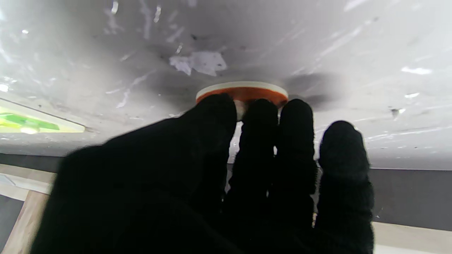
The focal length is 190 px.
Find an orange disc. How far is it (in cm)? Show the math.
Pixel: (242, 92)
Opposite edges: (199, 91), (288, 95)
Size in the image = √((288 − 199)² + (95 − 91)²) = 89 px
Real size ≈ 4.8 cm
Distance from the camera = focal length × real size ÷ size in the image = 190 × 4.8 ÷ 89 = 10.2 cm
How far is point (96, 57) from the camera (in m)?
0.085
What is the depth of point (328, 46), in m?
0.067
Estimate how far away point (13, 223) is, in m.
0.591
